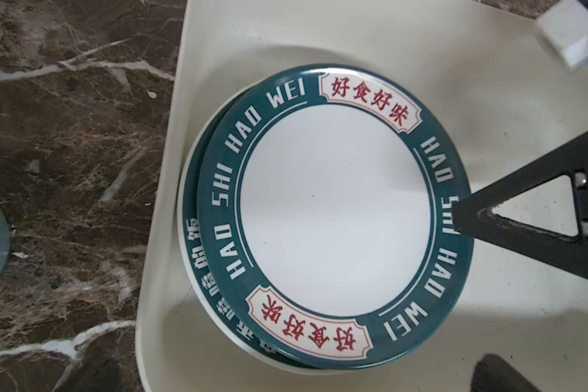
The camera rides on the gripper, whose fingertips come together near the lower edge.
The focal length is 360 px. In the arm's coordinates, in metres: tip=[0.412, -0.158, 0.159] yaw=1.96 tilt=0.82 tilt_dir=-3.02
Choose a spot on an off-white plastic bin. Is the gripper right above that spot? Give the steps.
Off-white plastic bin: at (508, 74)
Where the gripper would land: (235, 338)
Offset right in the picture ≈ 0.231 m
Offset up in the picture ≈ 0.193 m
Picture right, in the arm's axes = (cos(yaw), sin(yaw)) = (cos(1.96), sin(1.96)) = (-0.379, 0.925)
Picture up, in the arm's axes = (-sin(yaw), cos(yaw)) = (-0.925, -0.379)
Move = offset right × picture right + offset up × picture up = 0.231 × (-0.379, 0.925) + 0.193 × (-0.925, -0.379) = (-0.266, 0.141) m
Goal = tip + move = (0.412, -0.158) + (-0.266, 0.141) = (0.146, -0.017) m
Length of the move = √((-0.266)² + 0.141²) = 0.301 m
Lined up (within 0.02 m)? 0.301 ≥ 0.02, so no
